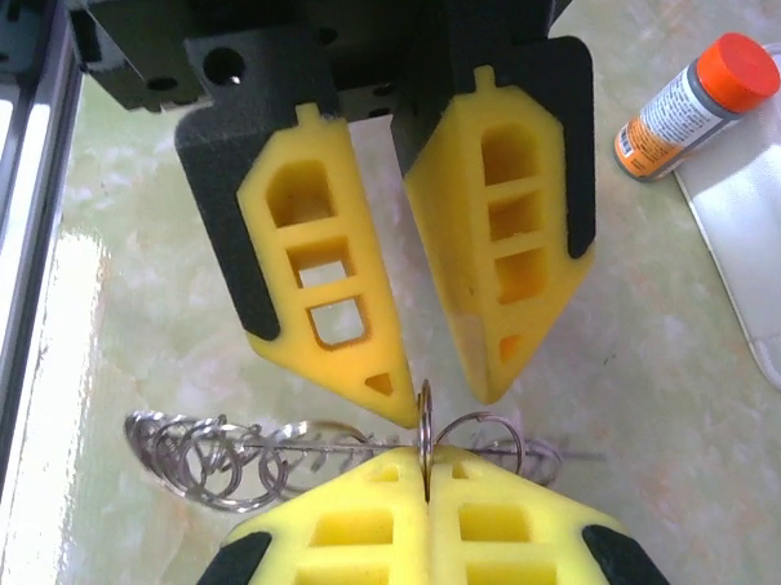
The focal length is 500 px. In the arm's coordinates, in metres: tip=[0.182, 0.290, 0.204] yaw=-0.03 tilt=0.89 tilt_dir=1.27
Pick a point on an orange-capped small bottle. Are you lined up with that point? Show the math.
Orange-capped small bottle: at (696, 102)
Going straight down, the gripper lands at: (311, 489)
Offset right in the image ≈ 0.230 m
Offset up in the image ≈ 0.234 m
Image right, in the arm's axes = (cos(yaw), sin(yaw)) = (cos(-0.03), sin(-0.03)) = (1.000, -0.030)
Image up, in the arm's axes = (-sin(yaw), cos(yaw)) = (0.030, 1.000)
Move = offset right × image right + offset up × image up = 0.230 × (1.000, -0.030) + 0.234 × (0.030, 1.000) = (0.237, 0.227) m
Target = tip + move = (0.182, 0.290) + (0.237, 0.227) = (0.419, 0.517) m
Distance to move = √(0.237² + 0.227²) = 0.328 m
Lined up (within 0.02 m)? 0.328 ≥ 0.02, so no
